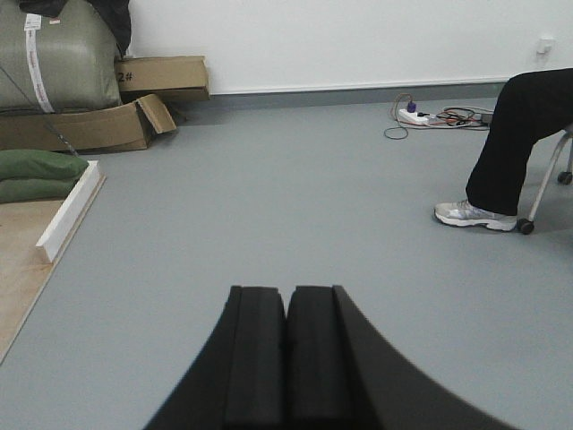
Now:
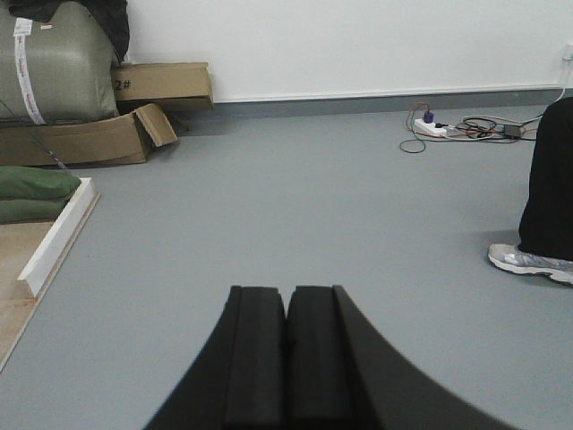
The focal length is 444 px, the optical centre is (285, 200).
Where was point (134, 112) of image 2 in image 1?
[136, 101]
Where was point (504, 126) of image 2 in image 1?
[482, 115]
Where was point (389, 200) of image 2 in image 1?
[373, 180]
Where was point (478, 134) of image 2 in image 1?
[457, 122]
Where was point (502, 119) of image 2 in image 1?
[480, 109]
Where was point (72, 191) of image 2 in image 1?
[80, 172]
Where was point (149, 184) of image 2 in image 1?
[151, 167]
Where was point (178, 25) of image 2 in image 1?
[177, 21]
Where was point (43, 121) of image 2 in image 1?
[52, 109]
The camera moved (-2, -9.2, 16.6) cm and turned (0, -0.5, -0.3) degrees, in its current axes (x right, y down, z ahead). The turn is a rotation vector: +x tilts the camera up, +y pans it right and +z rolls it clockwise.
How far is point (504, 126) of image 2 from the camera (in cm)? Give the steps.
In image 1: (482, 115)
Lens distortion: small
Corrected for the turn = (482, 115) rotated by (0, 0.5, 0.3) degrees = (487, 116)
Parallax in x = 487 - 504 = -17 px
Pixels from centre = 487 - 285 = 202 px
Depth = (focal length × move right - pixels from centre × move ahead) / parallax = (444 × (-2) - 202 × 16.6) / (-17) = (-888 - 3353.2) / (-17) = -4241.2 / (-17) = 249.5 cm
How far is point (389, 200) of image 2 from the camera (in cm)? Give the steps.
In image 1: (373, 180)
Lens distortion: small
Corrected for the turn = (373, 180) rotated by (0, 0.5, 0.3) degrees = (377, 180)
Parallax in y = 180 - 200 = -20 px
Pixels from centre = 180 - 200 = -20 px
Depth = (focal length × move down - pixels from centre × move ahead) / parallax = (444 × (-9.2) - (-20) × 16.6) / (-20) = (-4084.8 - (-332)) / (-20) = -3752.8 / (-20) = 187.6 cm
